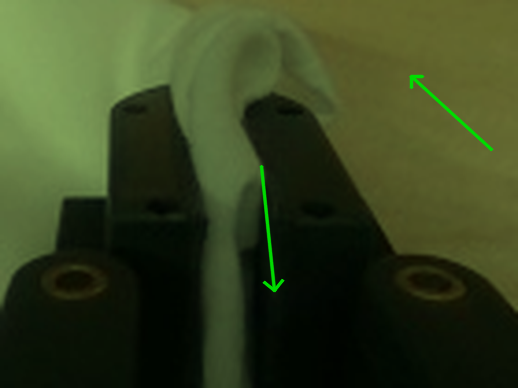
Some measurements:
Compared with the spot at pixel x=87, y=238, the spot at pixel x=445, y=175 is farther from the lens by 1.3in.
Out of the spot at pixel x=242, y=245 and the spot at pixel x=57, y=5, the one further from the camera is the spot at pixel x=57, y=5.
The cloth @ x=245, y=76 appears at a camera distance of 4.0in.
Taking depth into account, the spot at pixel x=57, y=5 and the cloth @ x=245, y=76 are 1.5in apart.
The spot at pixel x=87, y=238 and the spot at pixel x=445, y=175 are 2.2in apart.
